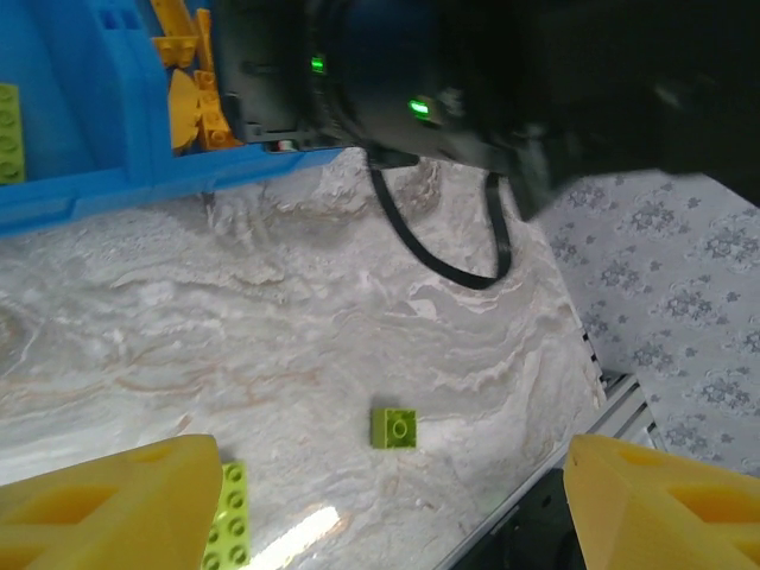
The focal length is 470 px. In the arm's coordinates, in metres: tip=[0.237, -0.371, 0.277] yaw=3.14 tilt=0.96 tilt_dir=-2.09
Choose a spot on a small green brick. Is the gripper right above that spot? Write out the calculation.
Small green brick: pixel (12, 135)
Spot straight below the gripper: (156, 454)
Offset right in the image: about -0.109 m
Offset up in the image: about 0.174 m
Image right, in the arm's axes = (cos(yaw), sin(yaw)) = (cos(3.14), sin(3.14)) = (-1.000, 0.002)
Image up, in the arm's axes = (-sin(yaw), cos(yaw)) = (-0.002, -1.000)
Move = offset right * image right + offset up * image up = -0.109 * (-1.000, 0.002) + 0.174 * (-0.002, -1.000) = (0.109, -0.174) m
Goal = tip + move = (0.237, -0.371) + (0.109, -0.174) = (0.346, -0.545) m
Distance to move = sqrt(0.109^2 + (-0.174)^2) = 0.205 m
Lined up (within 0.02 m)? 0.205 >= 0.02, so no
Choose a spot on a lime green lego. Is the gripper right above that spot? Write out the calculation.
Lime green lego: pixel (394, 426)
Spot straight below the gripper: (156, 454)
Offset right in the image: about 0.174 m
Offset up in the image: about 0.022 m
Image right, in the arm's axes = (cos(yaw), sin(yaw)) = (cos(3.14), sin(3.14)) = (-1.000, 0.002)
Image up, in the arm's axes = (-sin(yaw), cos(yaw)) = (-0.002, -1.000)
Move = offset right * image right + offset up * image up = 0.174 * (-1.000, 0.002) + 0.022 * (-0.002, -1.000) = (-0.174, -0.022) m
Goal = tip + move = (0.237, -0.371) + (-0.174, -0.022) = (0.063, -0.393) m
Distance to move = sqrt((-0.174)^2 + (-0.022)^2) = 0.175 m
Lined up (within 0.02 m)? 0.175 >= 0.02, so no
